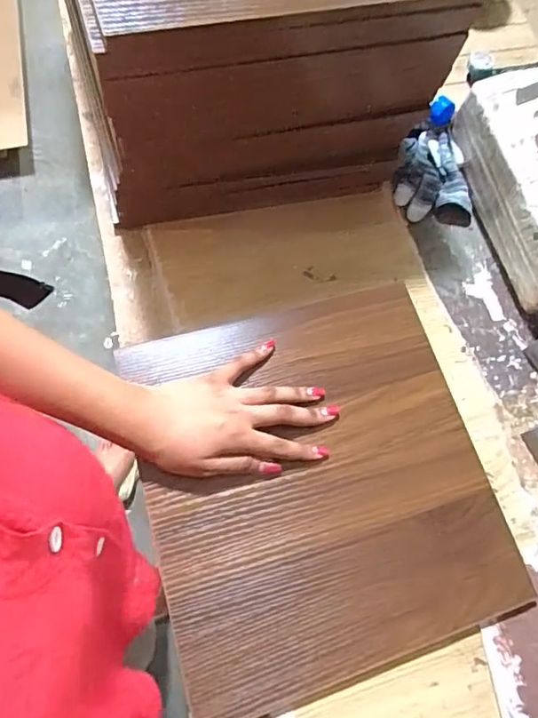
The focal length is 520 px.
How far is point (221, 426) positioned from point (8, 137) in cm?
165.9

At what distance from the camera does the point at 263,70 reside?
0.412m

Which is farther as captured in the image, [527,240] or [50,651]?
[527,240]

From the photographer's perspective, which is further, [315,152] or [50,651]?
[315,152]

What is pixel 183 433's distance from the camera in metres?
0.455

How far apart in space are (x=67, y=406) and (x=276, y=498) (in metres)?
0.203

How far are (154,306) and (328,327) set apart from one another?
0.188 metres

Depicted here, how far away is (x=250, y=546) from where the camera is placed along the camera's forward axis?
473 millimetres

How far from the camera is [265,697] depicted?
0.438 m

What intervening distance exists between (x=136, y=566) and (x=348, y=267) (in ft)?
1.224

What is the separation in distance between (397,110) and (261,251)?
0.672 feet

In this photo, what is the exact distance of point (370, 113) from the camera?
0.501m

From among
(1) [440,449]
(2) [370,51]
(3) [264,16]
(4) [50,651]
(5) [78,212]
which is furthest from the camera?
(5) [78,212]

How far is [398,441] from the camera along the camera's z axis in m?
0.516

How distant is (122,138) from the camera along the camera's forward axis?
17.77 inches

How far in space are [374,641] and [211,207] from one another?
1.497 ft

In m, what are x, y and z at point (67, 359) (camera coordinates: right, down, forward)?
(-0.161, -0.001, 0.418)

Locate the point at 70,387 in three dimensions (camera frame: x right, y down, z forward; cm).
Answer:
(-15.8, 2.1, 41.5)

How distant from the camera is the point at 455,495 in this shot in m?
0.506

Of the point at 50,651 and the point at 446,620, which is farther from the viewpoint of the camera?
the point at 446,620

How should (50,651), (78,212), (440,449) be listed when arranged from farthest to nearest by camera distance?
(78,212) > (440,449) > (50,651)

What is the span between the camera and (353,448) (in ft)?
1.668

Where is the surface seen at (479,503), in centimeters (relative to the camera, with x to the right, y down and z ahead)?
(20.4, 13.7, 50.5)
